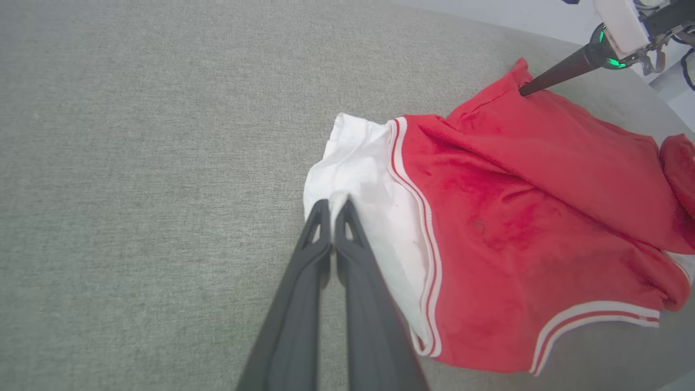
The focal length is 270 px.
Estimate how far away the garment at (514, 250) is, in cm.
22.8
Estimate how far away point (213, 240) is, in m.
0.163
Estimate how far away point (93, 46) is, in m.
0.216
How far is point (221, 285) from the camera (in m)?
0.154
